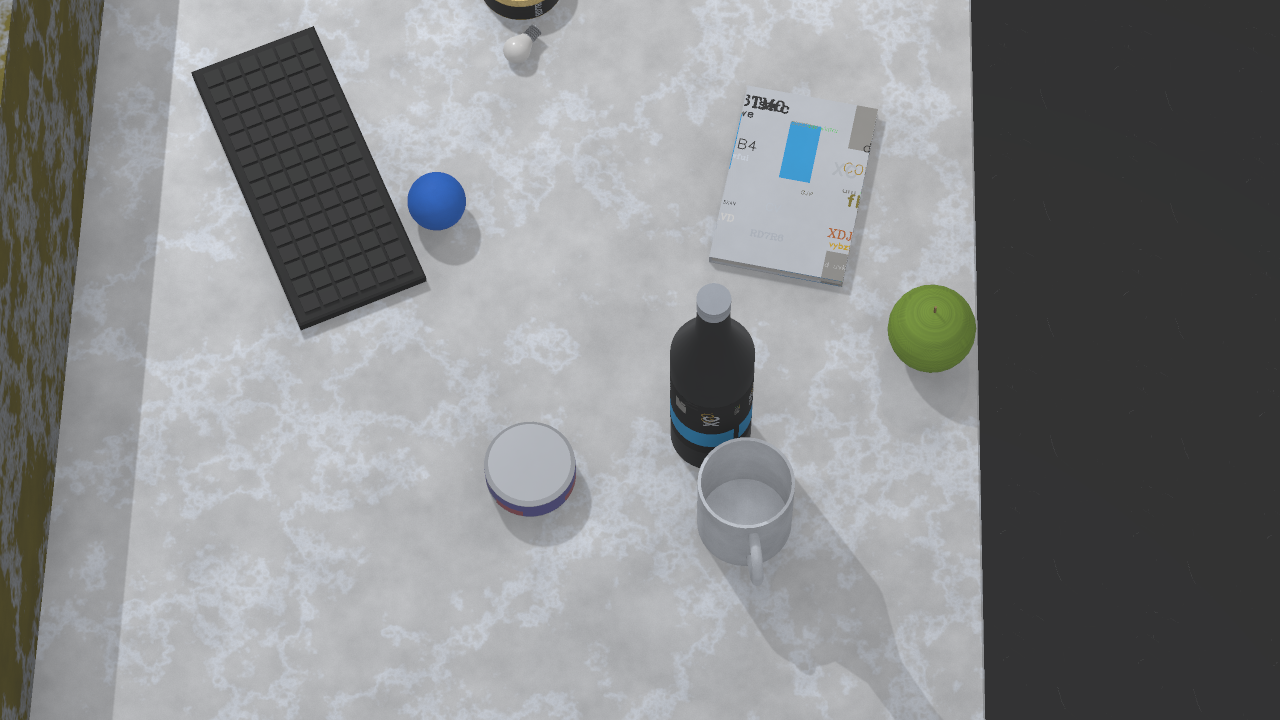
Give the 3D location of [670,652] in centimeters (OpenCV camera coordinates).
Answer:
(2.8, 26.8, 293.3)

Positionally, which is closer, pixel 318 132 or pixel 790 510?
pixel 790 510

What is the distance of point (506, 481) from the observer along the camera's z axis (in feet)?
9.726

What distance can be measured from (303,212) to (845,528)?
2.002ft

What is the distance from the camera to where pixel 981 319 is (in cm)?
374.5

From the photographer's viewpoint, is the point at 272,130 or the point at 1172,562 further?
the point at 1172,562

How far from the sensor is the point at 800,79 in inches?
124.80

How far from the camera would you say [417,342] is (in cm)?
306.0

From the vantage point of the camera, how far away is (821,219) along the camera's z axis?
10.151 feet

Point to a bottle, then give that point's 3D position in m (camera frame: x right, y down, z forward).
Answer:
(710, 378), at (0.062, 0.016, 2.823)

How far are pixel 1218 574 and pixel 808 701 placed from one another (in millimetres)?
865

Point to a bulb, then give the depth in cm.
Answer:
[521, 45], 315.9 cm

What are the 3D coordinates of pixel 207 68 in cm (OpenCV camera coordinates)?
(-42.8, -28.8, 316.6)

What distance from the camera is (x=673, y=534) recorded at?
2979 mm

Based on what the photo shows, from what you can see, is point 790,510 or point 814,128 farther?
point 814,128

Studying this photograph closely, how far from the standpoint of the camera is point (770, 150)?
10.252ft

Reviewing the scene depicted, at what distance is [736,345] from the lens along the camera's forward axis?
2813 mm

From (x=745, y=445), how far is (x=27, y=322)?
2.158ft

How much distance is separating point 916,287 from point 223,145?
0.693m
